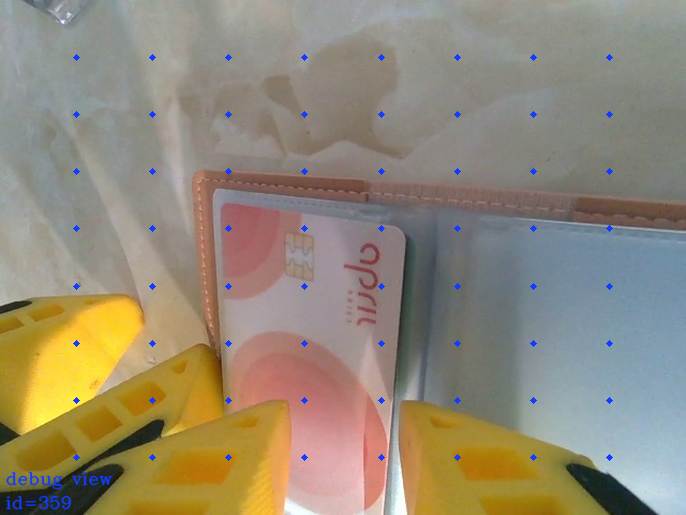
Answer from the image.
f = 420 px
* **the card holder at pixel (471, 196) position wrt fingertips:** 2.7 centimeters to the right, 4.6 centimeters up, 1.7 centimeters forward
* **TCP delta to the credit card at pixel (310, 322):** 0.8 centimeters to the left, 1.5 centimeters up, 1.6 centimeters forward
